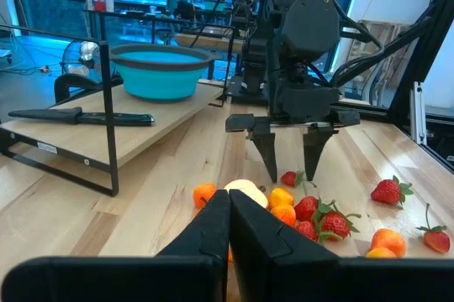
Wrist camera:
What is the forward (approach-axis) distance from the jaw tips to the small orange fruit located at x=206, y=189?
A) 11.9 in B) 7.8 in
B
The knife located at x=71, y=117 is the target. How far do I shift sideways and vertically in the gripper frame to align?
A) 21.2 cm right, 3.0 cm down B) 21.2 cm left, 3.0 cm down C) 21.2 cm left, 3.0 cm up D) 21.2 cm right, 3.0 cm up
B
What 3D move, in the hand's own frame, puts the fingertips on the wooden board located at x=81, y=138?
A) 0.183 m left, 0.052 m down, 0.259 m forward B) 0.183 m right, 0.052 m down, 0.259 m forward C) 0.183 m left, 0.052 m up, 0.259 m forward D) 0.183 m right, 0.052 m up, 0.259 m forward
A
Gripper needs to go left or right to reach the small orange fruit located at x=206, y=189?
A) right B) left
B
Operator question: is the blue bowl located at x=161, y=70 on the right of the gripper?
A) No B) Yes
A
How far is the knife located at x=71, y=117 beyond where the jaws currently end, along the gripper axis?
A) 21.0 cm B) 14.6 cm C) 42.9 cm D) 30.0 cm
D
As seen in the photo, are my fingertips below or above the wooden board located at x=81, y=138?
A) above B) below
B
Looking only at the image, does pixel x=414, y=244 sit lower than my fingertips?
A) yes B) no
A
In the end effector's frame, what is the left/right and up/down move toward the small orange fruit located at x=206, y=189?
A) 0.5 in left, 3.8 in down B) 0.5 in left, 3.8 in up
A
